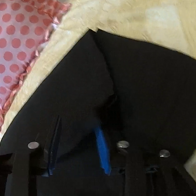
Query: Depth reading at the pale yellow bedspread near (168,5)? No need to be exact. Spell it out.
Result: twelve centimetres
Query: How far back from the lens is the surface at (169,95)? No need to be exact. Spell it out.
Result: ten centimetres
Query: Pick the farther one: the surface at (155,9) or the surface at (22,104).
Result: the surface at (22,104)
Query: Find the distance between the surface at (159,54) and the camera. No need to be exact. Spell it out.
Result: eleven centimetres
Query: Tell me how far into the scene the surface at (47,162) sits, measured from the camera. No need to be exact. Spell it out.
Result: seven centimetres
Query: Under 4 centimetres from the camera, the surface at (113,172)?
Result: no
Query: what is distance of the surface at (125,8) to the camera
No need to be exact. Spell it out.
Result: seventeen centimetres
